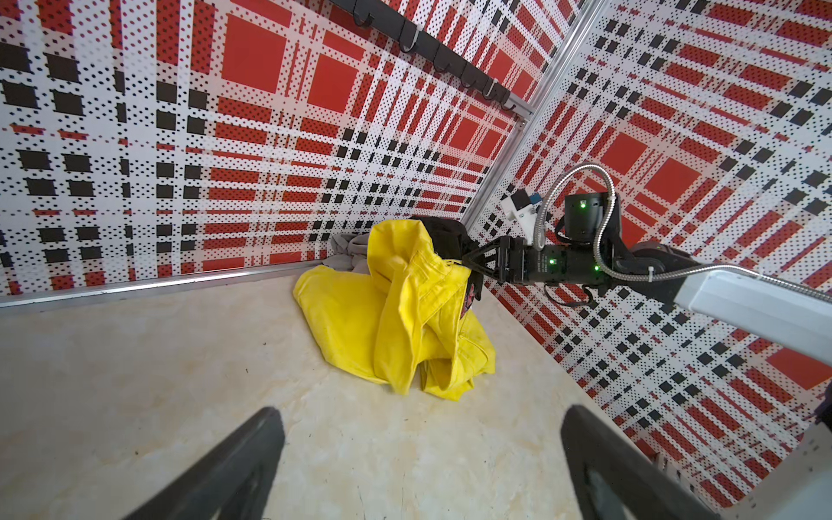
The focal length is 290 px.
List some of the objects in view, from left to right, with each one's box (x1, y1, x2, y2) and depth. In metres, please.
- gray cloth: [323, 233, 370, 274]; 0.707 m
- black hook rack: [330, 0, 520, 115]; 0.573 m

